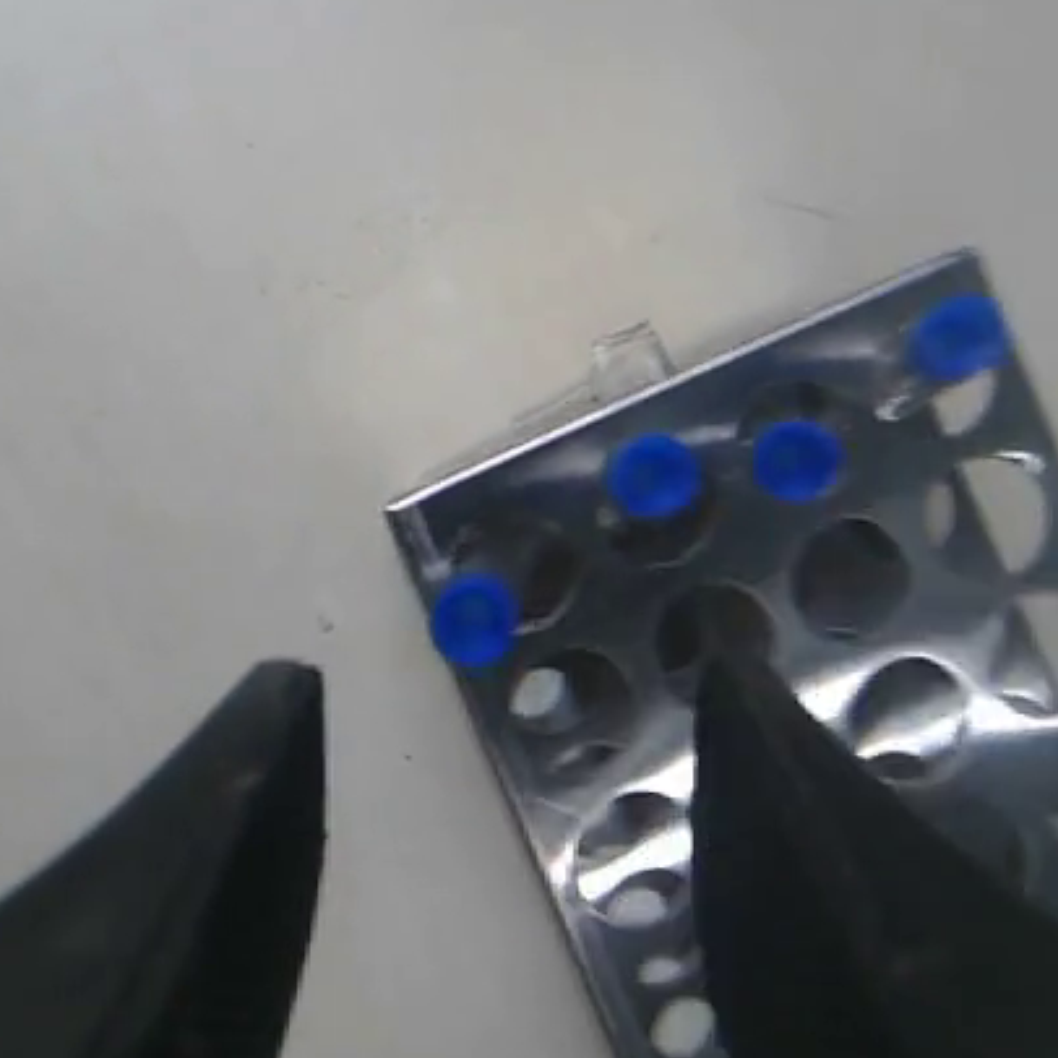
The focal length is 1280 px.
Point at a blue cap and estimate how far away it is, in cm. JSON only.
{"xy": [960, 340], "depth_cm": 18.5}
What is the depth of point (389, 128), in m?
0.30
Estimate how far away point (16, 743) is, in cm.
28.1
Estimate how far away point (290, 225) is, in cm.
29.5
